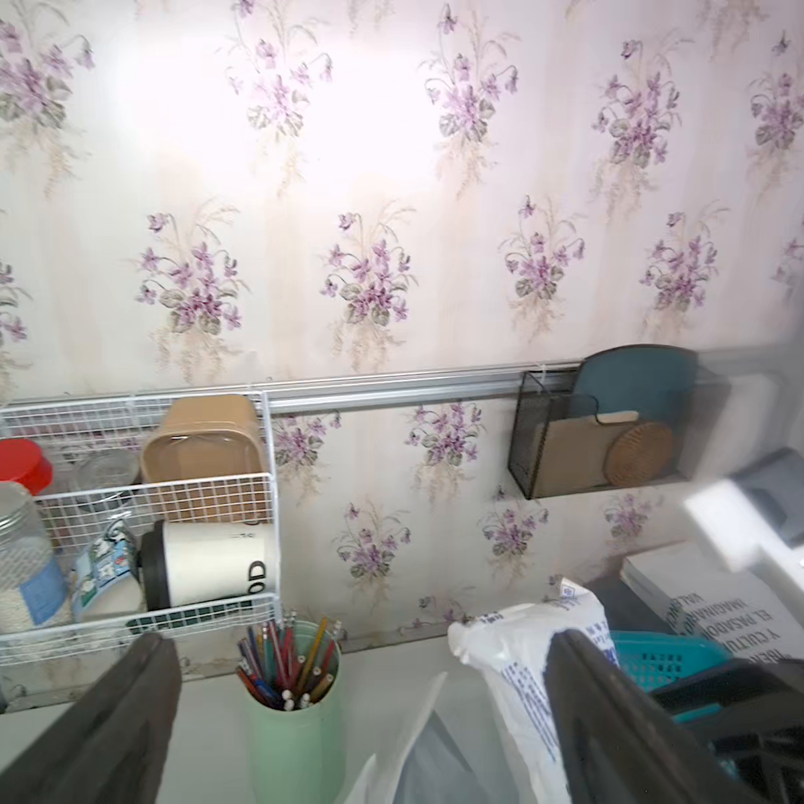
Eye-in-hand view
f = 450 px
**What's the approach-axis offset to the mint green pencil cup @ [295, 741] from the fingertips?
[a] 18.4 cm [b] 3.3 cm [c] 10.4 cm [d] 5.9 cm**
a

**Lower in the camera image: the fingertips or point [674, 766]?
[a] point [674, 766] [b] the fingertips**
a

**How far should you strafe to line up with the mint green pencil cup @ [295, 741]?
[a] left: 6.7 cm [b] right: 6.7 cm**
a

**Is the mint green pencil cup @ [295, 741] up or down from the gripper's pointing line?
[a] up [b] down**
b

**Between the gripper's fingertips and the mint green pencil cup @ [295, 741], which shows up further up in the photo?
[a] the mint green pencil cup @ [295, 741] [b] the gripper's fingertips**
b

